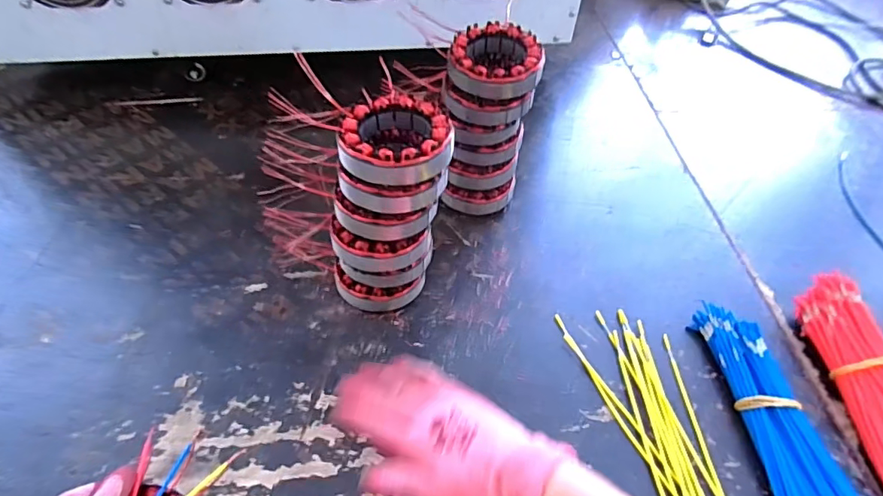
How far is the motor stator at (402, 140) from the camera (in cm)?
40.4
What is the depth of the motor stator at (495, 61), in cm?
49.2
